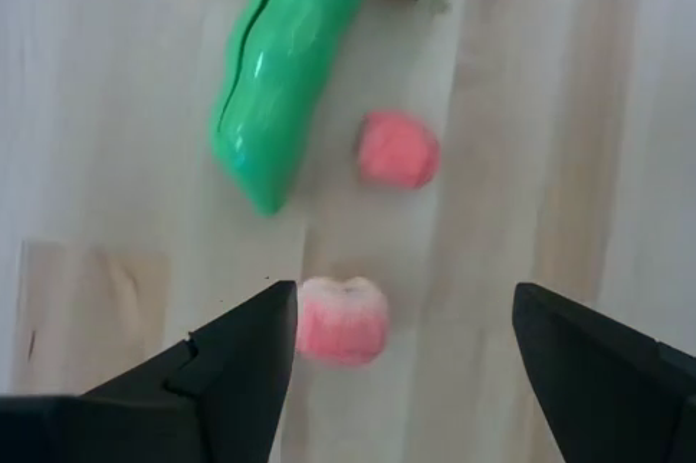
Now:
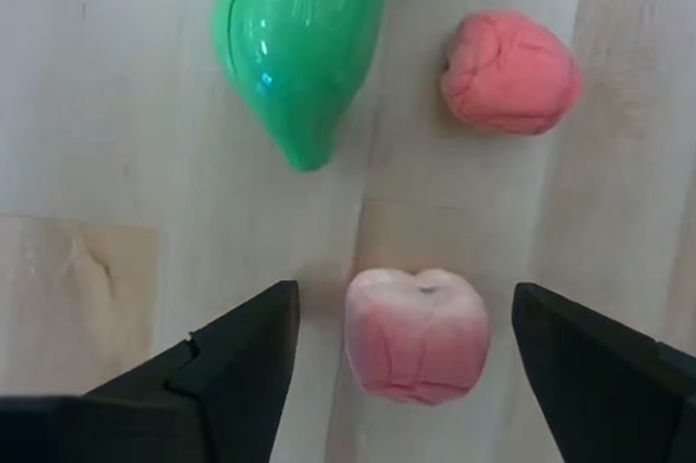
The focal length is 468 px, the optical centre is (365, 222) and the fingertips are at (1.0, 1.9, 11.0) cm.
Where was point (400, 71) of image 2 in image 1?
[330, 148]
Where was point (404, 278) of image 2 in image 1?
[335, 283]
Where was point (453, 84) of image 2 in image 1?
[362, 159]
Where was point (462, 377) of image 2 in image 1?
[372, 346]
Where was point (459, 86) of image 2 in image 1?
[365, 160]
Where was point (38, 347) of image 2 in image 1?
[86, 336]
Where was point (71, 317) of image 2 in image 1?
[109, 314]
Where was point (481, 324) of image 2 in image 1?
[383, 312]
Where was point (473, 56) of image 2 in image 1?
[372, 143]
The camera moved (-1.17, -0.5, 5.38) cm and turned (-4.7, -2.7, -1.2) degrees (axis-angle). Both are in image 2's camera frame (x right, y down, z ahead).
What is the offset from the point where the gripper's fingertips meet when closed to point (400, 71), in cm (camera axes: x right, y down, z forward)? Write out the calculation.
In image 1: (330, 148)
Lens distortion: small
With the camera's turn undone = (330, 148) rotated by (4.7, 2.7, 1.2) degrees = (354, 108)
Shift in x = 354 - 400 = -46 px
Pixels from centre = 354 - 365 = -11 px
Depth = (focal length * move right - pixels from centre * move ahead) / shift = (468 * (-1.17) - (-11) * 5.38) / (-46) = (-547.56 - (-59.18)) / (-46) = -488.38 / (-46) = 10.6 cm
Right of the camera = (x - centre x) * depth / focal length = (400 - 365) * 10.6 / 468 = 0.8 cm
Down from the camera = (y - centre y) * depth / focal length = (71 - 222) * 10.6 / 468 = -3.4 cm
Offset = (right, down, depth) - fingertips = (0.8, -3.4, 10.6) - (1.0, 1.9, 11.0) = (-0.2, -5.3, -0.4) cm
If I closed now, would that point be between the fingertips? no
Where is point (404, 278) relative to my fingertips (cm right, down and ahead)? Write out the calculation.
In image 1: (335, 283)
Lens distortion: small
With the camera's turn undone = (335, 283) rotated by (4.7, 2.7, 1.2) degrees = (356, 244)
Shift in x = 356 - 404 = -48 px
Pixels from centre = 356 - 365 = -9 px
Depth = (focal length * move right - pixels from centre * move ahead) / shift = (468 * (-1.17) - (-9) * 5.38) / (-48) = (-547.56 - (-48.42)) / (-48) = -499.14 / (-48) = 10.4 cm
Right of the camera = (x - centre x) * depth / focal length = (404 - 365) * 10.4 / 468 = 0.9 cm
Down from the camera = (y - centre y) * depth / focal length = (278 - 222) * 10.4 / 468 = 1.2 cm
Offset = (right, down, depth) - fingertips = (0.9, 1.2, 10.4) - (1.0, 1.9, 11.0) = (-0.1, -0.7, -0.6) cm
If I closed now, would that point be between the fingertips? yes
